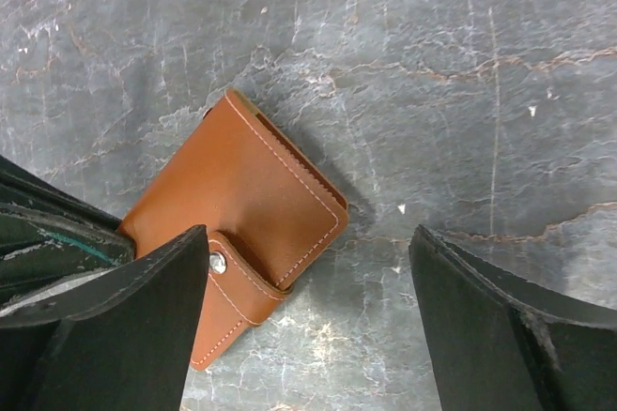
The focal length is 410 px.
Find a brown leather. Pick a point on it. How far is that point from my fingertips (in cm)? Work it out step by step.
Where the fingertips would meet: pixel (309, 232), depth ≈ 15.0 cm
Brown leather: pixel (239, 183), depth ≈ 16.4 cm
Forward = object depth - fingertip depth = 16.4 - 15.0 = 1.4 cm
Right of the fingertips ≈ -2.8 cm
Down from the fingertips ≈ -1.8 cm
Straight-line distance = √(forward² + right² + down²) = √(1.4² + (-2.8)² + (-1.8)²) = 3.6 cm
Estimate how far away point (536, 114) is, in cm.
14.0
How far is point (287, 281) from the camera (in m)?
0.16
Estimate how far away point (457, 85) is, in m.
0.15
